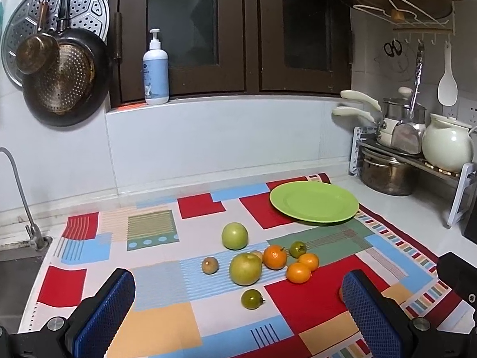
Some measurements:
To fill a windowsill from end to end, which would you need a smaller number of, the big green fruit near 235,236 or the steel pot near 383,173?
the steel pot

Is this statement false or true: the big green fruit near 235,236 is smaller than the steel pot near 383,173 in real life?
true

